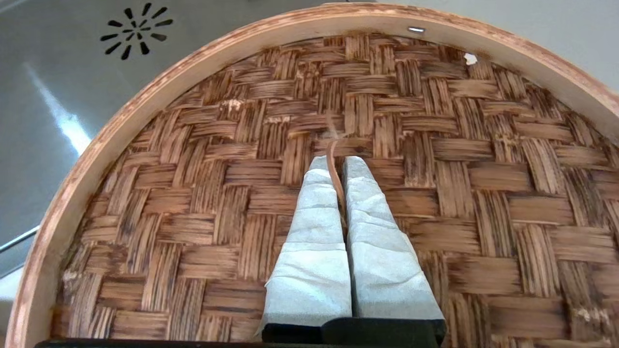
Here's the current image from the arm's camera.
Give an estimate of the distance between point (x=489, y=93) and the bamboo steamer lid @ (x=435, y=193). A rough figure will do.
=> Around 0.06 metres
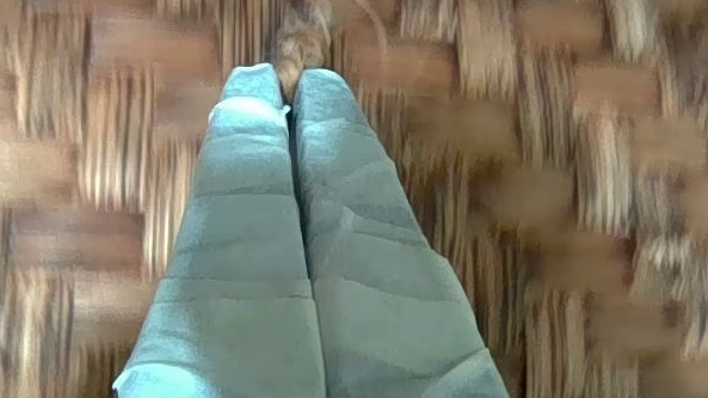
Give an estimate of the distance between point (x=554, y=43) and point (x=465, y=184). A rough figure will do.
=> Around 0.04 metres
